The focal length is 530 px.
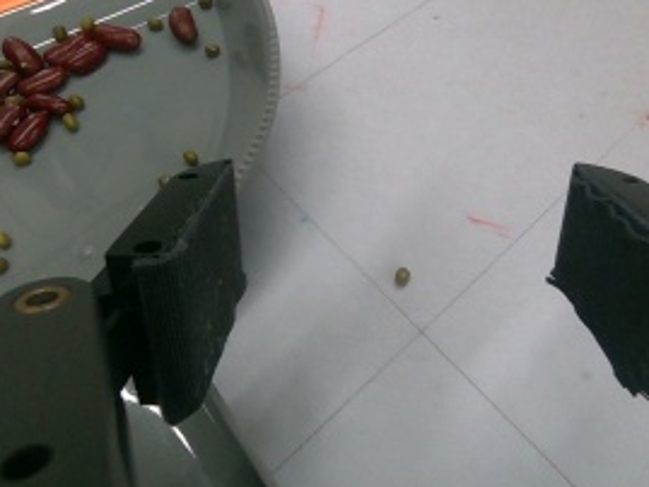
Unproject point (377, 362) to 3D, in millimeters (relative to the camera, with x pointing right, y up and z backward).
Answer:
(15, -33, -142)

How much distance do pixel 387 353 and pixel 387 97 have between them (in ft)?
0.30

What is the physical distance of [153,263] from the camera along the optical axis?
7.4 cm

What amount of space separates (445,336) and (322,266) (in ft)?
0.13

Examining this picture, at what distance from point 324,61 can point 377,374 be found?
113 mm

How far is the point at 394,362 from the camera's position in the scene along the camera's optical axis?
0.465ft

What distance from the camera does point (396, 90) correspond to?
0.18 meters

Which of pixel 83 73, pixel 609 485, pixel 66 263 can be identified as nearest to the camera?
pixel 609 485

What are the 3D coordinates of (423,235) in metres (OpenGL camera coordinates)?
(0.030, 0.003, -0.159)

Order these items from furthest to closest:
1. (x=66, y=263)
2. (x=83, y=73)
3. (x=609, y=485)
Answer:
(x=83, y=73)
(x=66, y=263)
(x=609, y=485)

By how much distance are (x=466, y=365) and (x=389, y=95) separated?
0.10 m

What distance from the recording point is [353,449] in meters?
0.13

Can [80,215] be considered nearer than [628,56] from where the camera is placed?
Yes

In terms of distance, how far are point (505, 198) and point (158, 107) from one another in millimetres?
120

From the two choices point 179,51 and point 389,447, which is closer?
point 389,447

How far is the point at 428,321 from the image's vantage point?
0.15m

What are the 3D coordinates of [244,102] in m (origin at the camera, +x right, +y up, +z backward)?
(-0.026, 0.048, -0.180)

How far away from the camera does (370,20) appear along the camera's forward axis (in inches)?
7.81

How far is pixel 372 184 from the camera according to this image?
0.548 feet

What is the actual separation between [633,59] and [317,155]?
4.98 inches

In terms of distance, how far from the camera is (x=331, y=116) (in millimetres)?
179

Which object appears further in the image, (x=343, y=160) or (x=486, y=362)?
(x=343, y=160)

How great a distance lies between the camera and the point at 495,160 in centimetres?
17.0
